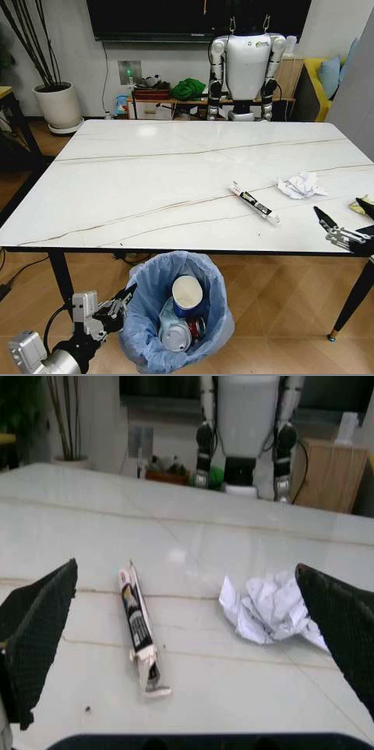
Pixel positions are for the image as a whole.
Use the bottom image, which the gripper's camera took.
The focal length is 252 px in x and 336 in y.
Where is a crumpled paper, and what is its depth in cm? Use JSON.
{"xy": [272, 606], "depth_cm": 34.5}
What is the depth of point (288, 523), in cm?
67.9
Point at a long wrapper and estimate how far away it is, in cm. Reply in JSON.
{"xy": [139, 637], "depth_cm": 30.2}
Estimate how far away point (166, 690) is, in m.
0.281
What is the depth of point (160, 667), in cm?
30.8
